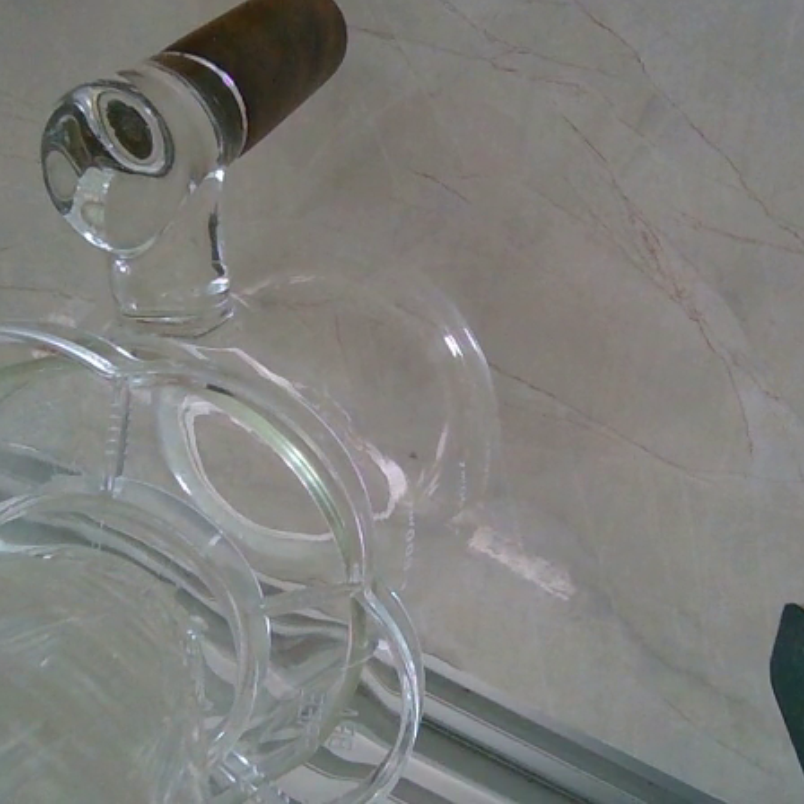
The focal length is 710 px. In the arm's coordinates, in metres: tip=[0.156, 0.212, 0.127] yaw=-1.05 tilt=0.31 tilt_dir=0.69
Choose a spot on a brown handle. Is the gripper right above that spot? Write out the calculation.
Brown handle: pixel (279, 45)
Spot straight below the gripper: (467, 431)
Offset right in the picture ≈ -0.033 m
Offset up in the picture ≈ 0.091 m
Picture right, in the arm's axes = (cos(yaw), sin(yaw)) = (cos(-1.05), sin(-1.05)) = (0.498, -0.867)
Picture up, in the arm's axes = (-sin(yaw), cos(yaw)) = (0.867, 0.498)
Move = offset right × picture right + offset up × picture up = -0.033 × (0.498, -0.867) + 0.091 × (0.867, 0.498) = (0.062, 0.074) m
New position = tip + move = (0.156, 0.212) + (0.062, 0.074) = (0.218, 0.286) m
Distance to move = √(0.062² + 0.074²) = 0.097 m
Lined up (within 0.02 m)? 0.097 ≥ 0.02, so no
